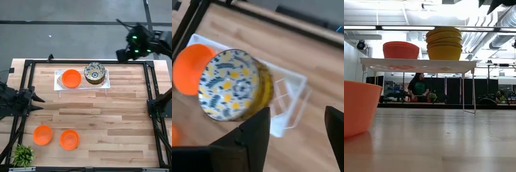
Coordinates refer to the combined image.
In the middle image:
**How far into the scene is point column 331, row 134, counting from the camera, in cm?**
About 8.7 centimetres.

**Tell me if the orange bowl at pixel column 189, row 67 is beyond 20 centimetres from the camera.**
yes

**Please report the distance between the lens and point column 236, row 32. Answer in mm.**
606 millimetres from the camera.

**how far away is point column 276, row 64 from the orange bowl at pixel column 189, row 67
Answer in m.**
It's about 0.249 metres.

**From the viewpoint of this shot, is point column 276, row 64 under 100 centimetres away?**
yes

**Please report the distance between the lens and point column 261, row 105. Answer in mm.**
Estimated at 254 millimetres.

